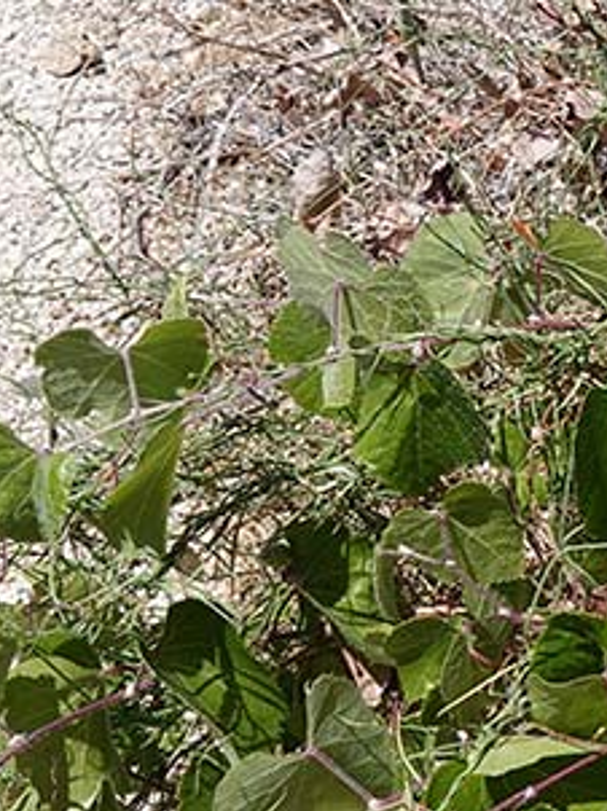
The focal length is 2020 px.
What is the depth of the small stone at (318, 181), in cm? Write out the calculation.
Endpoints: (314, 150), (314, 219)
True size ≈ 7.5 cm
Size in the image = 219 - 150 = 69 px
Depth = focal length · true size / size in the image = 2020 · 7.5 / 69 = 219.6 cm
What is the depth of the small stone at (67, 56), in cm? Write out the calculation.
Endpoints: (38, 62), (101, 50)
True size ≈ 8.0 cm
Size in the image = √((101 - 38)² + (62 - 50)²) = 64 px
Depth = focal length · true size / size in the image = 2020 · 8.0 / 64 = 252.5 cm
